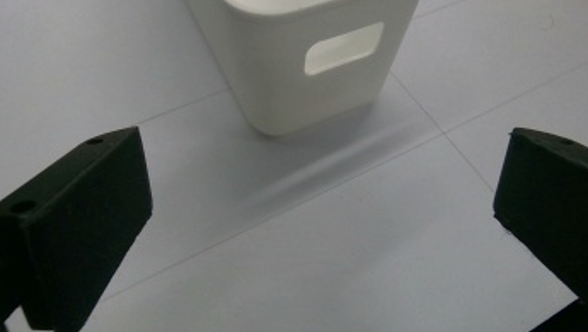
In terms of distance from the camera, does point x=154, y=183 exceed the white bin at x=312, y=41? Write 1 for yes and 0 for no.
1
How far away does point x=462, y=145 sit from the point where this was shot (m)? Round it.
0.22
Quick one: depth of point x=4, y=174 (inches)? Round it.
8
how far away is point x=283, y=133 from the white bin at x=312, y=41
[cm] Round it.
7
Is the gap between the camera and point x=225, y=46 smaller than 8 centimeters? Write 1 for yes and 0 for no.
0
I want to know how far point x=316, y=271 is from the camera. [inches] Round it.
7
